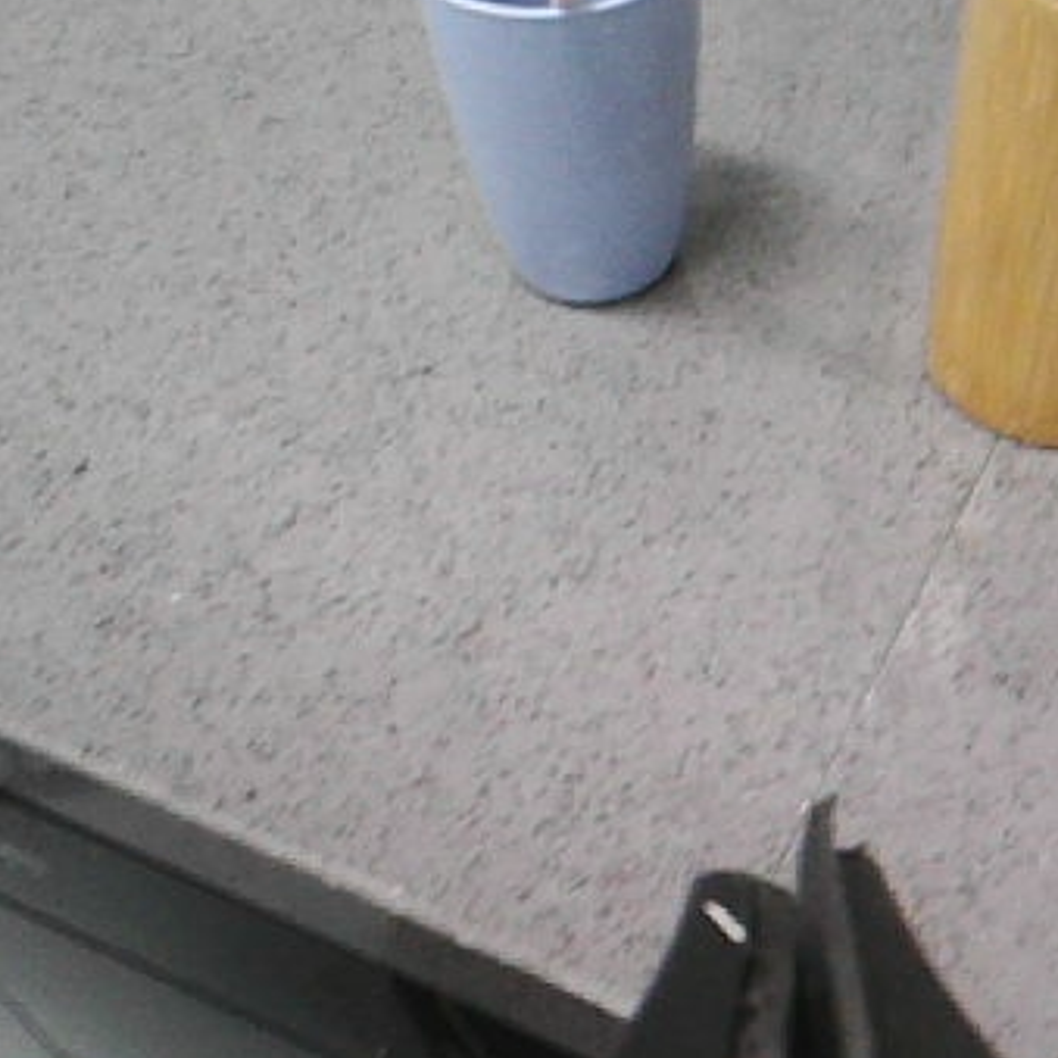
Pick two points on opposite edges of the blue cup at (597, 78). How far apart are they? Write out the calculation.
Real size ≈ 7.0 cm
Opposite edges: (437, 73), (693, 82)
Size in the image = sqrt((693 - 437)^2 + (82 - 73)^2) = 256 px
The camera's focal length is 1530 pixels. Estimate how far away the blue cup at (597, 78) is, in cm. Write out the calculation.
Distance from the camera = focal length * real size / size in the image = 1530 * 7.0 / 256 = 41.8 cm
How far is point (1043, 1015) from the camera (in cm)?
33.1
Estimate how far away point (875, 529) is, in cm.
42.0
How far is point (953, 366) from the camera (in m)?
0.439
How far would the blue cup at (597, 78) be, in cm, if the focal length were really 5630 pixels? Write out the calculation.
Distance from the camera = focal length * real size / size in the image = 5630 * 7.0 / 256 = 153.9 cm
